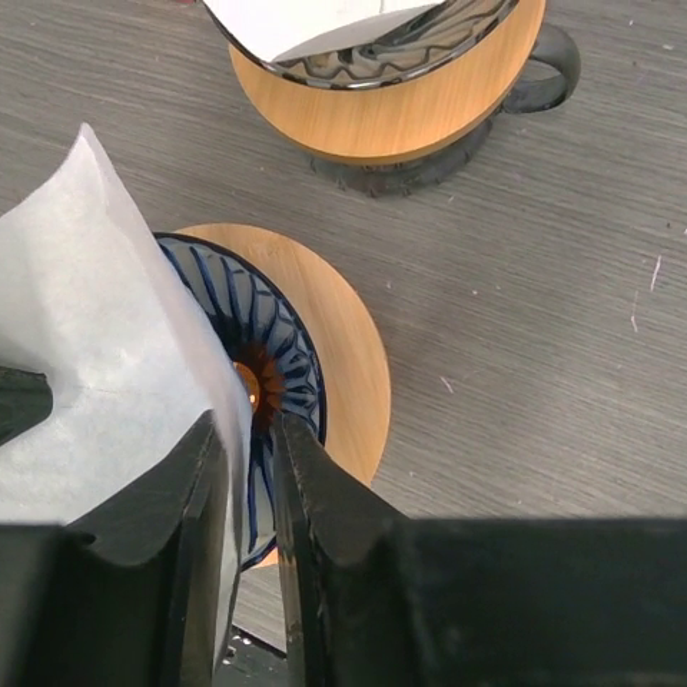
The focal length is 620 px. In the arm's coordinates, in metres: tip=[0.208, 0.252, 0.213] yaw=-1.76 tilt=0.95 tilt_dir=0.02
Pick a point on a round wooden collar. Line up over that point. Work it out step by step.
Round wooden collar: pixel (345, 344)
Spot straight below the gripper: (352, 400)
Gap right in the picture ≈ 0.016 m
Gap up in the picture ≈ 0.023 m
Picture right, in the arm's axes = (cos(yaw), sin(yaw)) = (cos(-1.76), sin(-1.76)) = (-0.188, -0.982)
Picture up, in the arm's axes = (-sin(yaw), cos(yaw)) = (0.982, -0.188)
Move = gap right × picture right + gap up × picture up = 0.016 × (-0.188, -0.982) + 0.023 × (0.982, -0.188) = (0.020, -0.020) m
Goal = tip + move = (0.208, 0.252) + (0.020, -0.020) = (0.228, 0.232) m
Length of the move = √(0.020² + (-0.020)²) = 0.028 m
Lined up already (within 0.02 m)? 0.028 ≥ 0.02, so no
